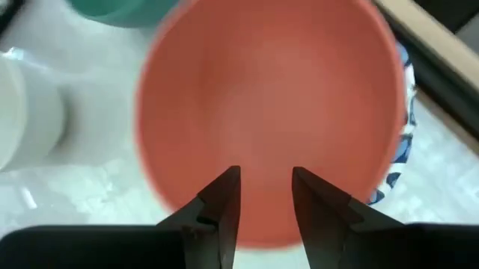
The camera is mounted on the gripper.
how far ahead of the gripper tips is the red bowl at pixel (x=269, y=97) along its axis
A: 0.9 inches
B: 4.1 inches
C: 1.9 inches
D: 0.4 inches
B
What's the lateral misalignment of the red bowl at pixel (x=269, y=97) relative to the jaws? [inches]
0.5 inches right
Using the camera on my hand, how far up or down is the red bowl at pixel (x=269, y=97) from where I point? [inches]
0.6 inches up
